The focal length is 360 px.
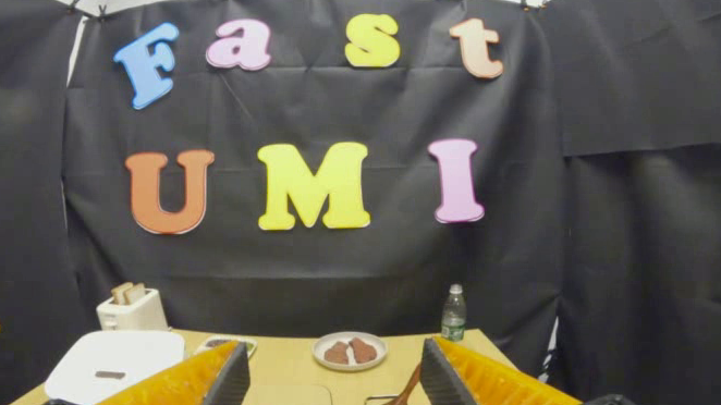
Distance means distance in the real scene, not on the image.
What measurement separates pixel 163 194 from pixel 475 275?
1111mm

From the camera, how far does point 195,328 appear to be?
3.353 feet

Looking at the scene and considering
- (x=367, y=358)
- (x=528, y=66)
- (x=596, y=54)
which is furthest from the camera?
(x=528, y=66)

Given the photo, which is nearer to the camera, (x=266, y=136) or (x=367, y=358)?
(x=367, y=358)

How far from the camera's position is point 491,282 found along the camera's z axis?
1159mm

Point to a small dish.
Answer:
(253, 347)

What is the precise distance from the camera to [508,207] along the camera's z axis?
118.0 centimetres

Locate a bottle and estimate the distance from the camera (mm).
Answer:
[453, 314], 830 mm

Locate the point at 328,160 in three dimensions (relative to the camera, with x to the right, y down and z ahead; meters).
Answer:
(-0.105, -0.158, 1.152)

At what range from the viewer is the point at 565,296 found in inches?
44.15

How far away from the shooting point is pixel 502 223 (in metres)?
1.174

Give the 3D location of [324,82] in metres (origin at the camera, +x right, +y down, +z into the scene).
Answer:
(-0.122, -0.482, 1.164)

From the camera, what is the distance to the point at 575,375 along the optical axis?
965 millimetres

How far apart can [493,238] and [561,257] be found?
1.024ft

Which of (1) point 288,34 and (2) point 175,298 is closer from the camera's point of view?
(2) point 175,298

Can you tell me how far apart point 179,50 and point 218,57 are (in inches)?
6.39

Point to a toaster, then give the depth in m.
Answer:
(131,310), 0.739 m

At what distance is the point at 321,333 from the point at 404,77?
105.4 cm

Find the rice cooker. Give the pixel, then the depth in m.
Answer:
[117,364], 0.446 m

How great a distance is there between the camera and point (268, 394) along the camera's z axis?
24.97 inches

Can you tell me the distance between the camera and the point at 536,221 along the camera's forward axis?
1.170 meters
